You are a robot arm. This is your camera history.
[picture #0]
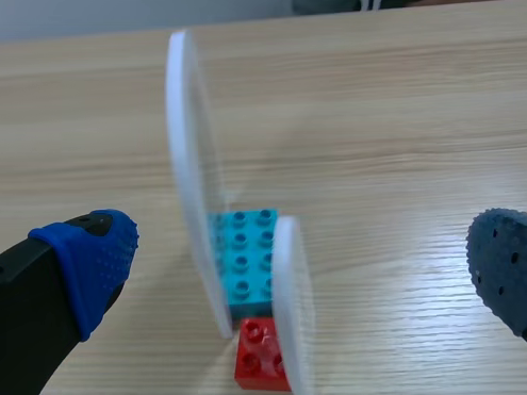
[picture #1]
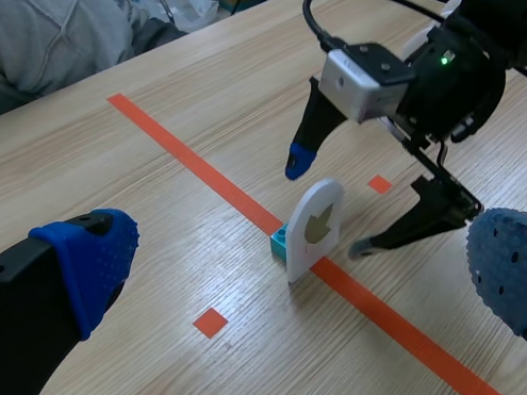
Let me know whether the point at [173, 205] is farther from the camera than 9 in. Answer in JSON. {"estimate": true}
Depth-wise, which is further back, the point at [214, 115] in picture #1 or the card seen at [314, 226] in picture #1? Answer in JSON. {"estimate": "point at [214, 115] in picture #1"}
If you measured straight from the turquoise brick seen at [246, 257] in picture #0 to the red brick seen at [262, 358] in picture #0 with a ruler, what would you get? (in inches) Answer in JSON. {"estimate_in": 2.4}
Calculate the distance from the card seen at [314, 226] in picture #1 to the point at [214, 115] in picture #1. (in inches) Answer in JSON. {"estimate_in": 9.5}
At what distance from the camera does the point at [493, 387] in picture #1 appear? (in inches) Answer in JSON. {"estimate_in": 11.2}
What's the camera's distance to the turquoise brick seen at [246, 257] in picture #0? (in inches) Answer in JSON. {"estimate_in": 9.6}
